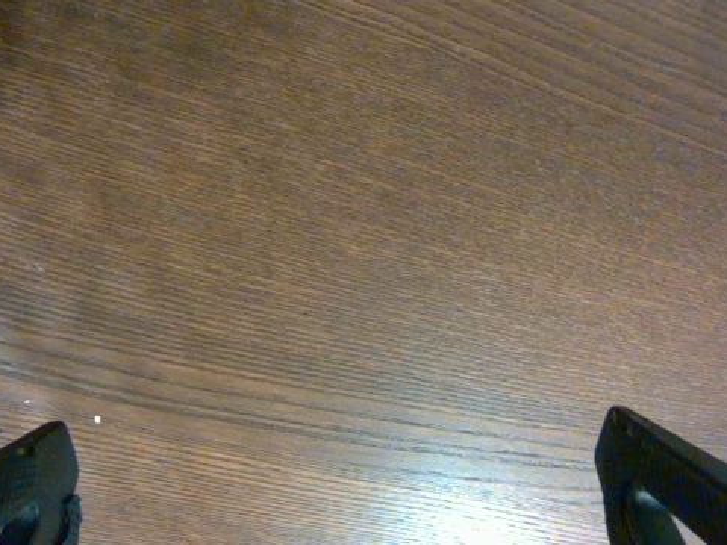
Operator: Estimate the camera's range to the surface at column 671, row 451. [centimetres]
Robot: The surface at column 671, row 451 sits about 8.0 cm away.
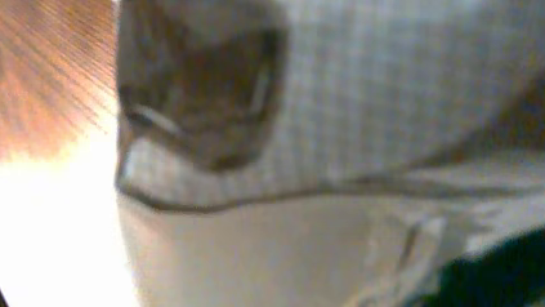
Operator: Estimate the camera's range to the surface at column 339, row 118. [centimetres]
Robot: The surface at column 339, row 118 sits about 7.8 cm away.
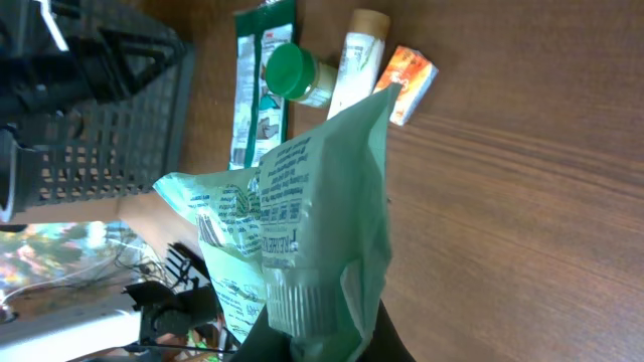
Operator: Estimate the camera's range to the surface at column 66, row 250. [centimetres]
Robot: The surface at column 66, row 250 sits about 223.7 cm away.
